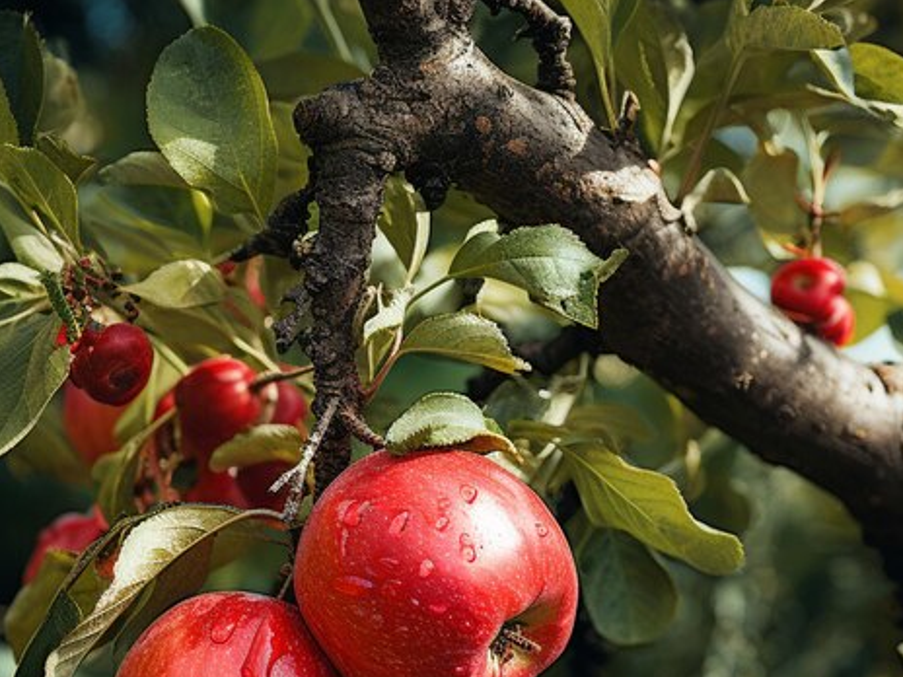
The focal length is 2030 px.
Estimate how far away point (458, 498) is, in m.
0.501
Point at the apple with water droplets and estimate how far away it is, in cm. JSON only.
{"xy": [434, 584], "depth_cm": 49.4}
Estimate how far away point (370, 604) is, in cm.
49.6
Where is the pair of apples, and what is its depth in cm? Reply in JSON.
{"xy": [347, 652], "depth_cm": 50.8}
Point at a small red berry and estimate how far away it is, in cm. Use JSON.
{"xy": [216, 403], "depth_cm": 60.4}
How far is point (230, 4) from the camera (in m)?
0.736
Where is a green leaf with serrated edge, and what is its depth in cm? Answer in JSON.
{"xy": [108, 609], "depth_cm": 51.5}
